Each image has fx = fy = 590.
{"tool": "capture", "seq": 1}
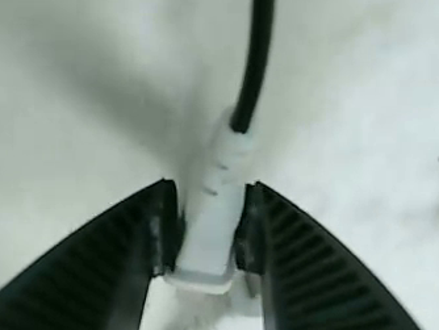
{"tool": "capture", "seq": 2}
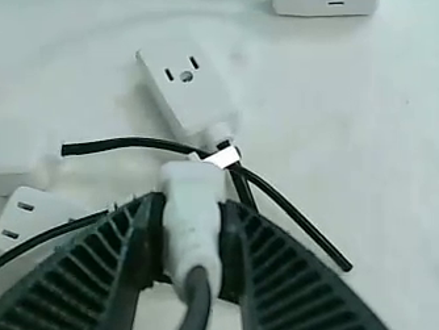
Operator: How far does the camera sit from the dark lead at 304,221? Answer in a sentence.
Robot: The camera is separated from the dark lead at 304,221 by 23.0 cm.
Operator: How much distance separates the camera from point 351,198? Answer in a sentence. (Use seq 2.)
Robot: Point 351,198 has a depth from the camera of 24.0 cm.
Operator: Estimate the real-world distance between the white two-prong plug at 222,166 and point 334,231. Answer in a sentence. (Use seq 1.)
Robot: Point 334,231 lies at a distance from the white two-prong plug at 222,166 of about 3.4 cm.
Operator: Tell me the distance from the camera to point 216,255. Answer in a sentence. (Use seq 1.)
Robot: Along the camera's viewing axis, point 216,255 is 12.3 cm out.
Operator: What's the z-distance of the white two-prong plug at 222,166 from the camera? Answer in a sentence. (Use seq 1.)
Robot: The depth at the white two-prong plug at 222,166 is 11.6 cm.
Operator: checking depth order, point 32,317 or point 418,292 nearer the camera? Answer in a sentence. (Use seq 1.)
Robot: Comparing point 32,317 and point 418,292, the smaller distance from the camera belongs to point 32,317.
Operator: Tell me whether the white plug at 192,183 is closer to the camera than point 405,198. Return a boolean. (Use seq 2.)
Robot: true
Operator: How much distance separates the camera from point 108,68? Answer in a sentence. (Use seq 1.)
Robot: The depth of point 108,68 is 11.0 cm.
